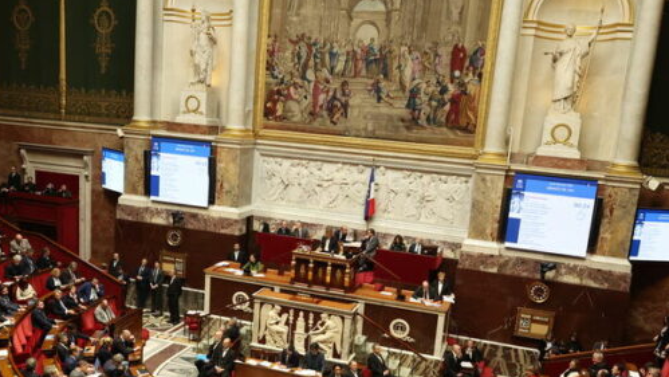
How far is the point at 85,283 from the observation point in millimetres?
15990

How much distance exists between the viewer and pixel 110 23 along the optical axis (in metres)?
20.3

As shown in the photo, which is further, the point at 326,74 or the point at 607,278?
the point at 326,74

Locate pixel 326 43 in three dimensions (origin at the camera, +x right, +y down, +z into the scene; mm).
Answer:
(-232, -4056, 18443)

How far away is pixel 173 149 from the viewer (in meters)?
19.0

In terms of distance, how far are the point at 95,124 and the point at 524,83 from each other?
43.1 ft

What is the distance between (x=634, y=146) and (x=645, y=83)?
1521mm

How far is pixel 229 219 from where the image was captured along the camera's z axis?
726 inches

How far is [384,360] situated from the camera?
15.3 meters

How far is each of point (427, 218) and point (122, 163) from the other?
9532 millimetres

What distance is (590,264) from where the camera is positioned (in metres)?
15.7

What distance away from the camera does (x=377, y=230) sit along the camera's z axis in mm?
18221

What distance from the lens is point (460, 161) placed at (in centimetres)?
1746

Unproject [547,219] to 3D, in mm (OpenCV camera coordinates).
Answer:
(5378, 812, 16061)

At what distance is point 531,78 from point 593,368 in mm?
8046

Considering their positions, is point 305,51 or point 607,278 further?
point 305,51

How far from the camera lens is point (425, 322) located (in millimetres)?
15539

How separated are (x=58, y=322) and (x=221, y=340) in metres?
3.58

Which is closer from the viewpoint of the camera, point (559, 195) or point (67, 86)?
point (559, 195)

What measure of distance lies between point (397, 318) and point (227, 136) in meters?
7.21

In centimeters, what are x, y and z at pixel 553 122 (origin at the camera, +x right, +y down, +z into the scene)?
(566, -166, 1670)
